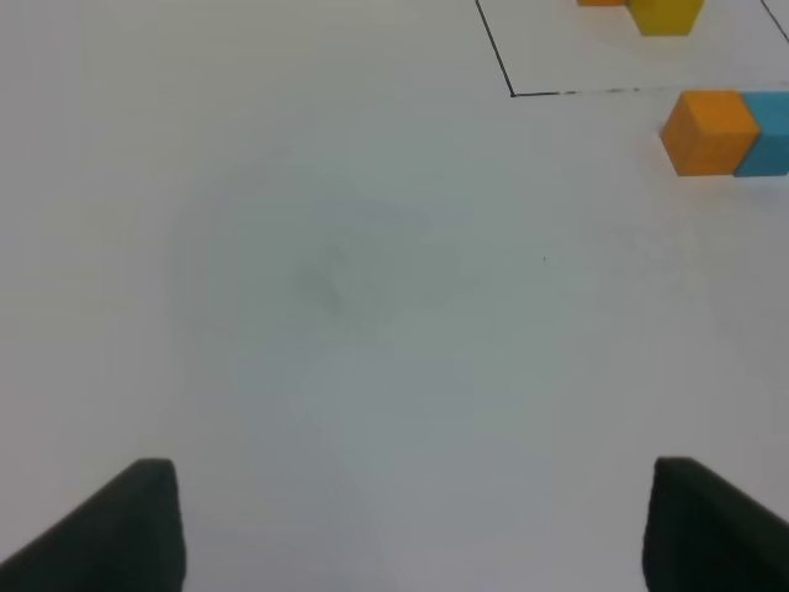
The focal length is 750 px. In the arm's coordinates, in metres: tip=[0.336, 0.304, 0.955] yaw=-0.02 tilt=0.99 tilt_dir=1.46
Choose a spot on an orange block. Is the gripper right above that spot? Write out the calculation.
Orange block: at (710, 132)
Spot straight below the gripper: below the image
Error right in the image: about 0.216 m
Error up in the image: about 0.298 m
Image right, in the arm's axes = (cos(yaw), sin(yaw)) = (cos(-0.02), sin(-0.02)) = (1.000, -0.020)
Image up, in the arm's axes = (-sin(yaw), cos(yaw)) = (0.020, 1.000)
Move = error right * image right + error up * image up = 0.216 * (1.000, -0.020) + 0.298 * (0.020, 1.000) = (0.222, 0.294) m
New position = tip + move = (0.336, 0.304) + (0.222, 0.294) = (0.558, 0.598) m
Distance to move = sqrt(0.222^2 + 0.294^2) = 0.368 m
Lined up (within 0.02 m)? 0.368 >= 0.02, so no
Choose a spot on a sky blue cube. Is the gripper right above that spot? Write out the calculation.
Sky blue cube: at (768, 157)
Spot straight below the gripper: below the image
Error right in the image: about 0.264 m
Error up in the image: about 0.298 m
Image right, in the arm's axes = (cos(yaw), sin(yaw)) = (cos(-0.02), sin(-0.02)) = (1.000, -0.020)
Image up, in the arm's axes = (-sin(yaw), cos(yaw)) = (0.020, 1.000)
Move = error right * image right + error up * image up = 0.264 * (1.000, -0.020) + 0.298 * (0.020, 1.000) = (0.270, 0.293) m
New position = tip + move = (0.336, 0.304) + (0.270, 0.293) = (0.606, 0.597) m
Distance to move = sqrt(0.270^2 + 0.293^2) = 0.398 m
Lined up (within 0.02 m)? 0.398 >= 0.02, so no
